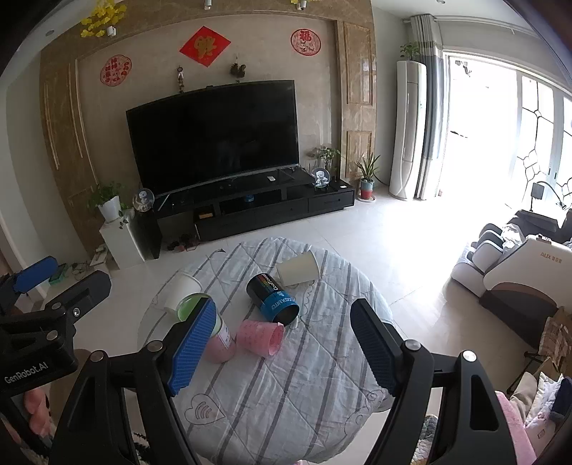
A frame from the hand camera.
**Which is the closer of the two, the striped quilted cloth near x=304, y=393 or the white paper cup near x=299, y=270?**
The striped quilted cloth.

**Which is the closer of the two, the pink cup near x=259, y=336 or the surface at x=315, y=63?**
The pink cup near x=259, y=336.

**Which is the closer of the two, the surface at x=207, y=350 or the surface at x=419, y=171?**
The surface at x=207, y=350.

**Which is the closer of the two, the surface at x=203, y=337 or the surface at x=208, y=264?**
The surface at x=203, y=337.

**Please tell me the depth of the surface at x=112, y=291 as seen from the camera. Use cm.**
145 centimeters.

